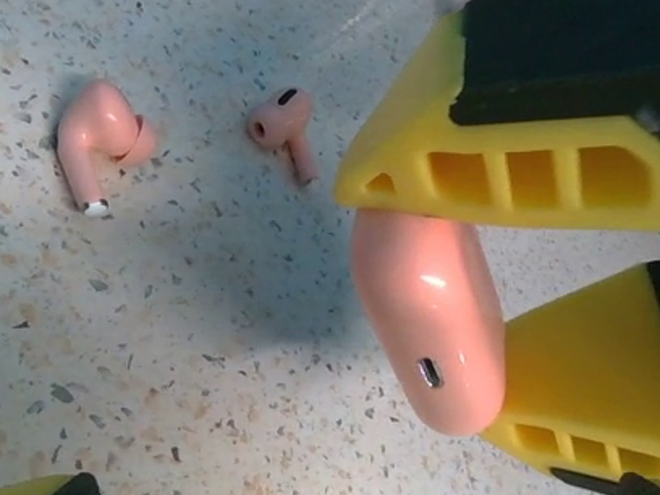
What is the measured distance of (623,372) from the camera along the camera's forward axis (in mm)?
138

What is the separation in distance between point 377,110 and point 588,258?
0.328m

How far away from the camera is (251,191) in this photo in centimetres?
19.2

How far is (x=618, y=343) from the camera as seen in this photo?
14.4 cm

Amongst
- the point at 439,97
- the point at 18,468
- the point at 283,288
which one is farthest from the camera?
the point at 283,288

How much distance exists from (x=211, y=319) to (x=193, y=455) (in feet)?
0.115

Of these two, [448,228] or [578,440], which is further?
[578,440]

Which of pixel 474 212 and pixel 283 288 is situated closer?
pixel 474 212

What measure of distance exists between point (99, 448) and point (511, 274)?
0.745 ft

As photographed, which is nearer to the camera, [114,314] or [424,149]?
[424,149]

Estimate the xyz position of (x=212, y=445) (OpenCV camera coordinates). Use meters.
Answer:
(-0.028, 0.048, 0.150)

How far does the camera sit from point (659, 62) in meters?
0.075

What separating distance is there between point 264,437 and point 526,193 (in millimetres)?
98

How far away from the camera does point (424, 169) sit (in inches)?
4.08

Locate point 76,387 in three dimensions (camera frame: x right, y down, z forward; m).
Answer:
(-0.053, 0.029, 0.132)

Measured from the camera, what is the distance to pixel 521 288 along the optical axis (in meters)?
0.310

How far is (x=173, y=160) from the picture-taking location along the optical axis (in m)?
0.174

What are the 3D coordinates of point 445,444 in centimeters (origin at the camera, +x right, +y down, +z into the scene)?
(4.1, 7.0, 21.9)

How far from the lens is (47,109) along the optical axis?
15.2 cm

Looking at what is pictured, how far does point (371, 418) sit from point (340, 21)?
0.166 m

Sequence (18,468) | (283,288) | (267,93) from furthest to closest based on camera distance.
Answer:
(267,93) → (283,288) → (18,468)

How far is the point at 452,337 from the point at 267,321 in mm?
74

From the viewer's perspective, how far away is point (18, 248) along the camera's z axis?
0.440 ft
